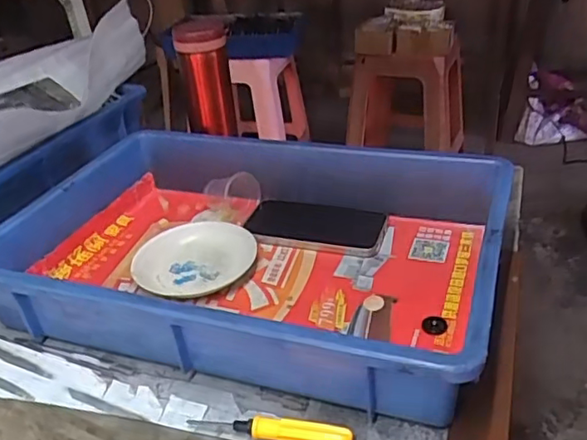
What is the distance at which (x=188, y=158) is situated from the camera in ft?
2.251

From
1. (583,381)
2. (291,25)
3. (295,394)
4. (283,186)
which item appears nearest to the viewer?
(295,394)

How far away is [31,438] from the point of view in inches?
16.91

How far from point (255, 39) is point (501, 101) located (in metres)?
0.870

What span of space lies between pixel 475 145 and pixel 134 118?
4.811ft

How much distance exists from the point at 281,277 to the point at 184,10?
1.595 meters

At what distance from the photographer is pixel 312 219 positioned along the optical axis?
631 mm

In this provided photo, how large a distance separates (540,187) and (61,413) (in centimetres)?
146.0

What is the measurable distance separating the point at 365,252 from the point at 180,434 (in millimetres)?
242

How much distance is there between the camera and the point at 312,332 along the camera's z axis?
1.258ft

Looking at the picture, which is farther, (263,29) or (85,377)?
(263,29)

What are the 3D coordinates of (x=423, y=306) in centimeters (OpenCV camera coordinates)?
(11.1, 7.4, 50.1)

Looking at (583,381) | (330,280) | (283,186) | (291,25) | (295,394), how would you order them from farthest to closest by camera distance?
(291,25)
(583,381)
(283,186)
(330,280)
(295,394)

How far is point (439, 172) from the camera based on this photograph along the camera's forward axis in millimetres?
593

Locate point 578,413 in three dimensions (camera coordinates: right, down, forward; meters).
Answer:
(0.537, 0.364, 1.111)

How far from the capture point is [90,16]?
184.5 centimetres

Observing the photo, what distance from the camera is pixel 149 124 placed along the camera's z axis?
2492mm

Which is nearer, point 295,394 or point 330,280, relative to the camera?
point 295,394

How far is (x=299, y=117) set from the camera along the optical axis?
2017 mm

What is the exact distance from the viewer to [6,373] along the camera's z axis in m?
0.486

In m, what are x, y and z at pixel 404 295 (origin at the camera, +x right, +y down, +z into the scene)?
(0.098, 0.066, 0.518)

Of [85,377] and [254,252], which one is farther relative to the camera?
[254,252]

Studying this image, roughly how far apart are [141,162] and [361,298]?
33.1 centimetres
